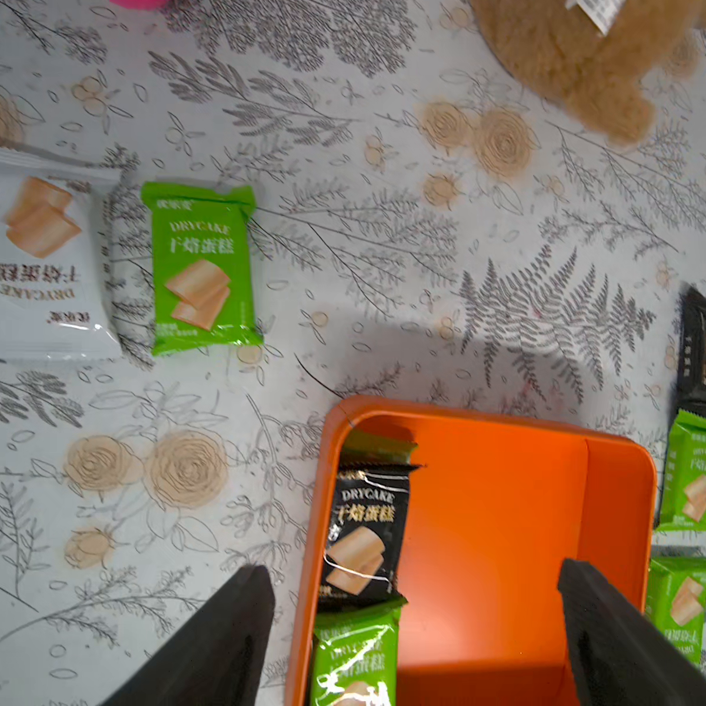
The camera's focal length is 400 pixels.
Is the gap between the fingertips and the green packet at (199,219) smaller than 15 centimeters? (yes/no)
no

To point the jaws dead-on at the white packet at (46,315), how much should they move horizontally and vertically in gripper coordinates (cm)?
It's 16.9 centimeters to the left and 2.0 centimeters up in the gripper's frame.

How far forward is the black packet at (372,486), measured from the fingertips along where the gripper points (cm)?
9.3 centimeters from the fingertips.

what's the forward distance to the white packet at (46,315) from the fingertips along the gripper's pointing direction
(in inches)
Estimated 4.4 inches.

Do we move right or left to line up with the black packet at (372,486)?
Left.

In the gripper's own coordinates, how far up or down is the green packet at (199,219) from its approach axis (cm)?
In the end effector's frame, the vertical correction needed to align with the green packet at (199,219) is 5.4 centimeters up.

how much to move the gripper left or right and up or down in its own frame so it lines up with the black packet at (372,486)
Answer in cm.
The in-plane displacement from the gripper axis to the black packet at (372,486) amounts to 1.8 centimeters to the left and 6.2 centimeters down.

